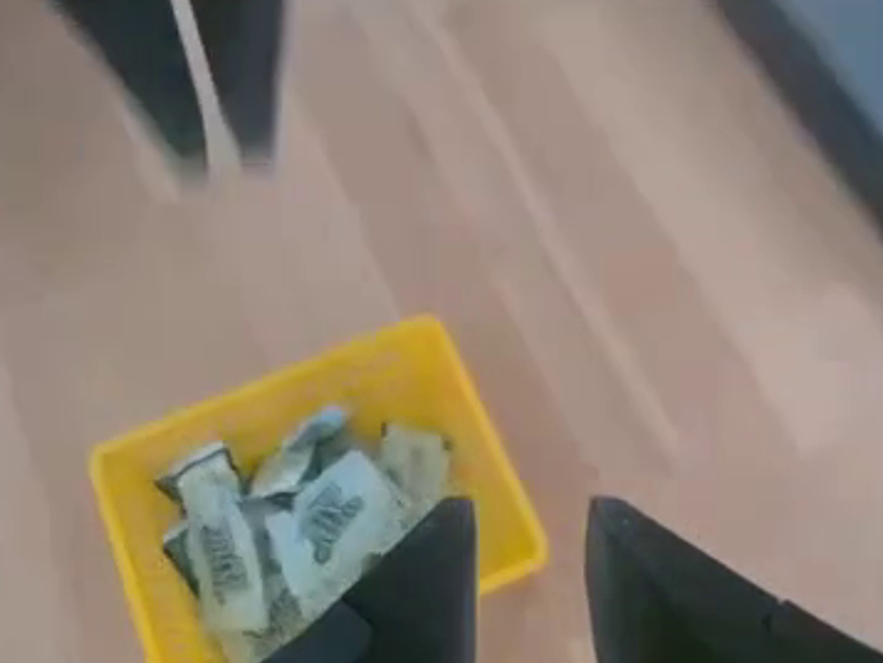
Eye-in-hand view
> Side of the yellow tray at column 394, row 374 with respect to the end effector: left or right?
left
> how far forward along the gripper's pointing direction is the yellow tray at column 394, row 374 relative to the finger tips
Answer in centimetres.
24.2 centimetres
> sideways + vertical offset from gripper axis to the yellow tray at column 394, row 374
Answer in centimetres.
left: 3.1 centimetres, down: 5.5 centimetres
